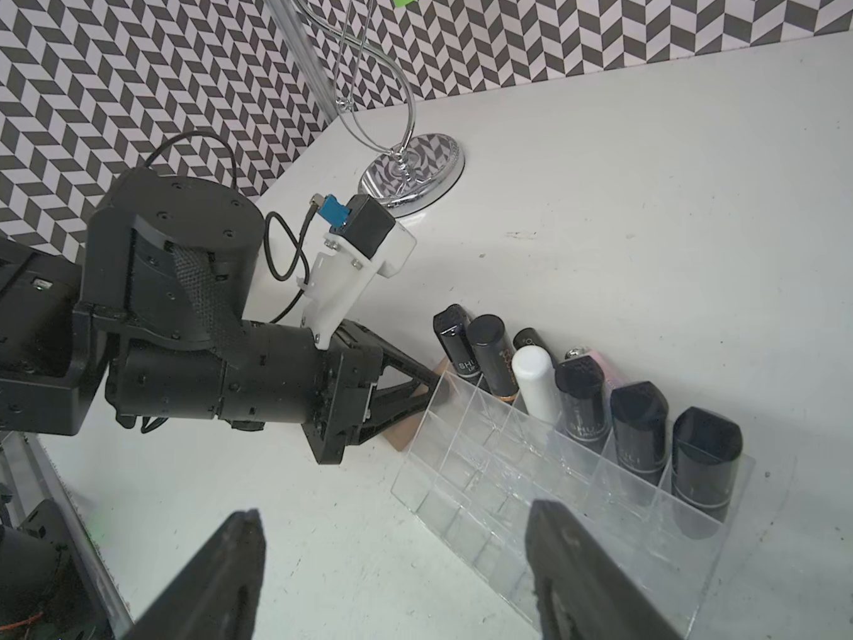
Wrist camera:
After a horizontal flip of this photo, the black tube at (485, 331) would be on which side of the gripper: right or left?

Left.

If this photo were flipped vertically, would the black tube at (485, 331) appear on the left or right side of the gripper?

Right.

